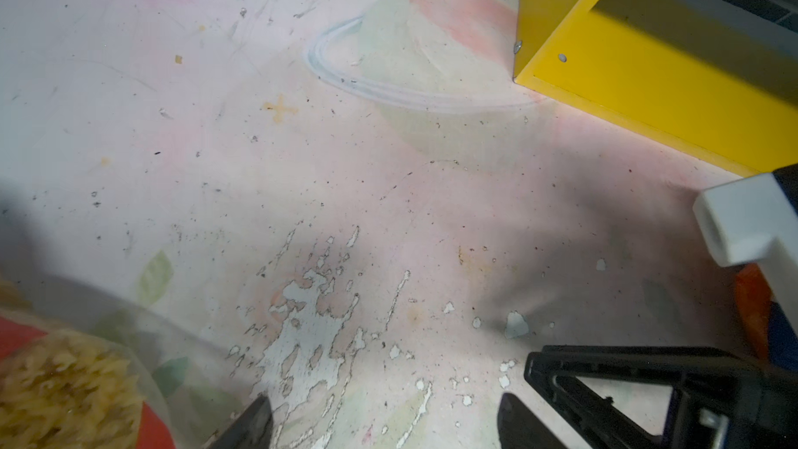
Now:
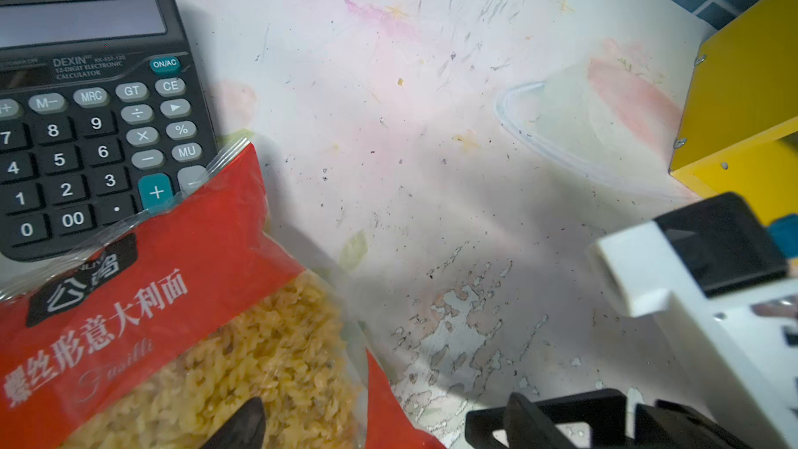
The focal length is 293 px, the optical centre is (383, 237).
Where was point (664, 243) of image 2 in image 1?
moved
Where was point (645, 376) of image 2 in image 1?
[523, 295]
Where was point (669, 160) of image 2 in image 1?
[511, 67]
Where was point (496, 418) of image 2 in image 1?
moved
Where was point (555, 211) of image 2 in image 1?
[399, 155]
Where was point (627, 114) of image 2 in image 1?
[460, 30]
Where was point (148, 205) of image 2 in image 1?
out of view
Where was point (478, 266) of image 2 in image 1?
[319, 243]
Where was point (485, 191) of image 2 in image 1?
[314, 158]
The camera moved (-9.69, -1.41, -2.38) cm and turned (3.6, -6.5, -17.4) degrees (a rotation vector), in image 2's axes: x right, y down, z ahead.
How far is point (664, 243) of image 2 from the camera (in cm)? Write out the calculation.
Same point in image 1: it moved, so can't triangulate
Depth ≈ 9.7 cm
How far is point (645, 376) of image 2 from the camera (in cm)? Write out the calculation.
Same point in image 1: (523, 295)
Lens distortion: small, but non-square pixels can throw off triangulation
Depth ≈ 23.3 cm
